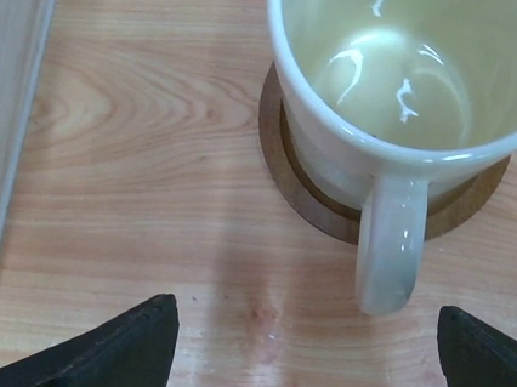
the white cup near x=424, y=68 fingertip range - 12 cm
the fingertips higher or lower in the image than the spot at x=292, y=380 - higher
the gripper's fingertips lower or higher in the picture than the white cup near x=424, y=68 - lower
